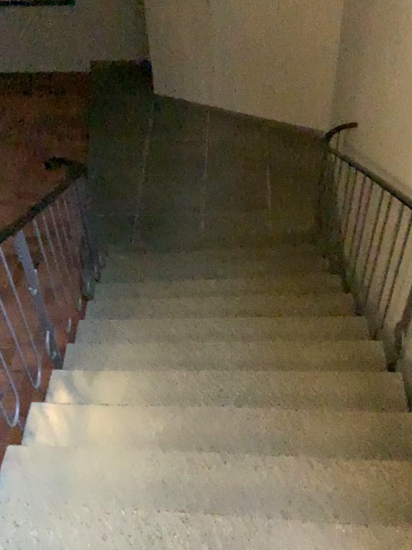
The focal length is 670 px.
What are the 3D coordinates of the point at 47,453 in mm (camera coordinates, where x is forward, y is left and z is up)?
(2576, 611, -687)

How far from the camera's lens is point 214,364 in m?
3.31

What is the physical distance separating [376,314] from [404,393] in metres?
0.63

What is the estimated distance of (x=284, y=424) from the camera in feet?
8.96

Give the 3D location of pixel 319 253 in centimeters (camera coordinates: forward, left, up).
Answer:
(483, -81, 15)

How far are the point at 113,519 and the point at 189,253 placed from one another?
9.67 feet

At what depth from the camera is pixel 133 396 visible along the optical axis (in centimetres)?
302

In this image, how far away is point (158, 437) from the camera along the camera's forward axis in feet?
8.72

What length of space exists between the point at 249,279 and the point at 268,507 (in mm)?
2380

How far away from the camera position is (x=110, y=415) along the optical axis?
285 cm

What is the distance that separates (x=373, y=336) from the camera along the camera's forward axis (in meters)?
3.52

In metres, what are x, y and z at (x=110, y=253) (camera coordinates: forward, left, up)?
(4.95, 0.70, 0.15)

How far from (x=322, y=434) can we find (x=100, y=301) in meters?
1.94

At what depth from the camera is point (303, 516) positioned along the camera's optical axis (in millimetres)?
2172

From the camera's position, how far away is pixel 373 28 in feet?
13.9

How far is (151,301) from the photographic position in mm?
4164
